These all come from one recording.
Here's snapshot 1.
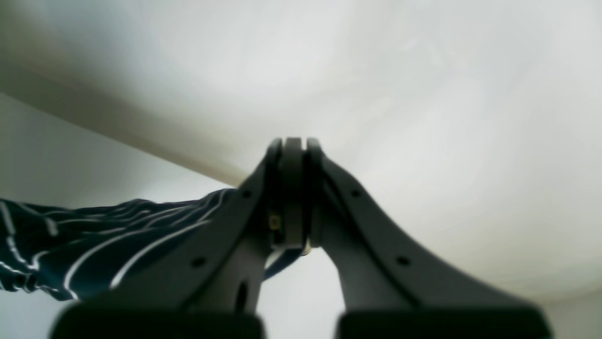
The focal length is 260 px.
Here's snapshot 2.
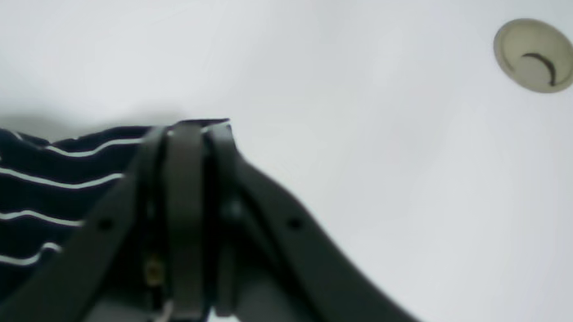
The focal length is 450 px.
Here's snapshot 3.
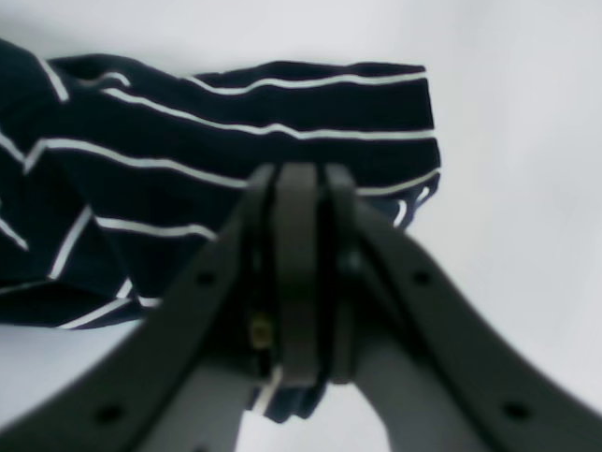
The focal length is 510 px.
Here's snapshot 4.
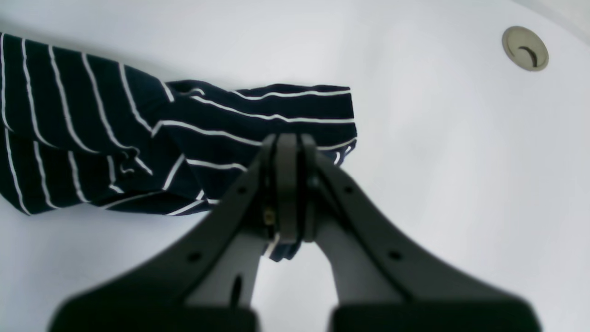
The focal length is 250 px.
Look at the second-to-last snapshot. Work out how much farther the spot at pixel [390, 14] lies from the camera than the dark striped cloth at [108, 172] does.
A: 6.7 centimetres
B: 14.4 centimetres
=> A
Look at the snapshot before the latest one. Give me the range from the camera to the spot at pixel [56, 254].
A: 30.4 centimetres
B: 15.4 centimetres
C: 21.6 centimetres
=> C
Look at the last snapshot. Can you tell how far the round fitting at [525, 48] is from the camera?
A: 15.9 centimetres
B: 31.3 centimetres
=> B
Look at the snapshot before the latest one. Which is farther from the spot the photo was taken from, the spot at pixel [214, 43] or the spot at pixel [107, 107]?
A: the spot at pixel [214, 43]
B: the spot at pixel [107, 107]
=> A
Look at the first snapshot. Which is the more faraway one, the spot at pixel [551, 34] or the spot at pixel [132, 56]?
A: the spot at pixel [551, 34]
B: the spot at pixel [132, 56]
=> B
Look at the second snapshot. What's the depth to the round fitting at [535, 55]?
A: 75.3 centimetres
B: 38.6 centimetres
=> B
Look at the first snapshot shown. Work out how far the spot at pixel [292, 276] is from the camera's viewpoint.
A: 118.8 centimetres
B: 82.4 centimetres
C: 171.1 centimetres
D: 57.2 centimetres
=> D
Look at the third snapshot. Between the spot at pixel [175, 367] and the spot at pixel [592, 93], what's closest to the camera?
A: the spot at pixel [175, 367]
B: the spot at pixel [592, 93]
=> A
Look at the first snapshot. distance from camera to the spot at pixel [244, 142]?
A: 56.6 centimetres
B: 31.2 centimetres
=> A
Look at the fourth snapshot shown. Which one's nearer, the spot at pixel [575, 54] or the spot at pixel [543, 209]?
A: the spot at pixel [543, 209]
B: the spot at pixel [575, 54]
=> A
